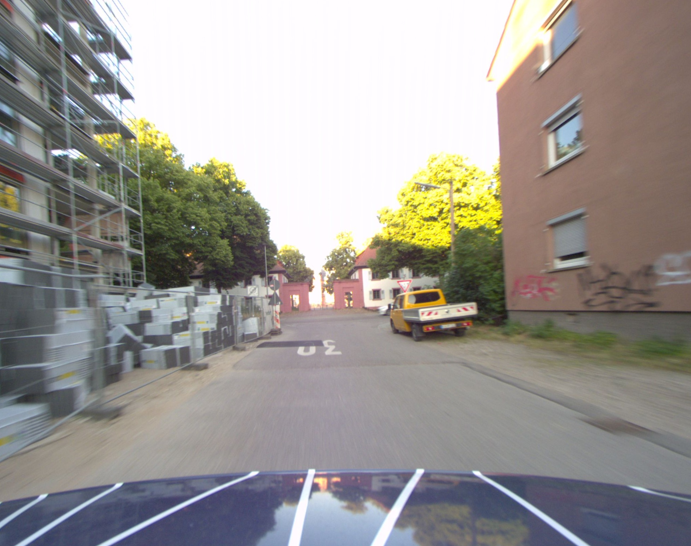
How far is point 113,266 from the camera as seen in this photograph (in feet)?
49.7

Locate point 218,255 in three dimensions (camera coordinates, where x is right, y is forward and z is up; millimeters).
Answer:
(-11135, 26929, 1445)

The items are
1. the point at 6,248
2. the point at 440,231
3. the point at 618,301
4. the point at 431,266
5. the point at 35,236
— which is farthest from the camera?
the point at 431,266

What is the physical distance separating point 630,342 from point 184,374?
10099 mm

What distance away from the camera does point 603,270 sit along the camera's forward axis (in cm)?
812

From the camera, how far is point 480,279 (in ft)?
43.4

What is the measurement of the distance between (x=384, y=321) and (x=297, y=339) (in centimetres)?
1246

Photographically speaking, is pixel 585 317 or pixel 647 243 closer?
pixel 647 243

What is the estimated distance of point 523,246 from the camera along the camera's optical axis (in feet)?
35.8

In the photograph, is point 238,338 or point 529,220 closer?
point 529,220

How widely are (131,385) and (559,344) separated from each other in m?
10.9

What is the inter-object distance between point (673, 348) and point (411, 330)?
725 centimetres

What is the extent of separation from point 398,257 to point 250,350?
27.8m

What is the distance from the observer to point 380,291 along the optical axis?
49441 mm

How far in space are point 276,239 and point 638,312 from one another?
35.1 meters

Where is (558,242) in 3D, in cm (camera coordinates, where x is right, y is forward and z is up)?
(574, 968, 77)

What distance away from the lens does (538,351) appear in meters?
9.15

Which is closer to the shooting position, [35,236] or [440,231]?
[35,236]

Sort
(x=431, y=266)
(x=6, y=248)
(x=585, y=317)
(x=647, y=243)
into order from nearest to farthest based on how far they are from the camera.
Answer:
(x=647, y=243)
(x=585, y=317)
(x=6, y=248)
(x=431, y=266)

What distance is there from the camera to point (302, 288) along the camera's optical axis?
159 ft

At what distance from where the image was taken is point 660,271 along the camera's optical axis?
6904 mm

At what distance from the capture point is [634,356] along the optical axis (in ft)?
23.5

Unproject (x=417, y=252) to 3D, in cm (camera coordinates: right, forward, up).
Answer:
(766, 3743, 211)
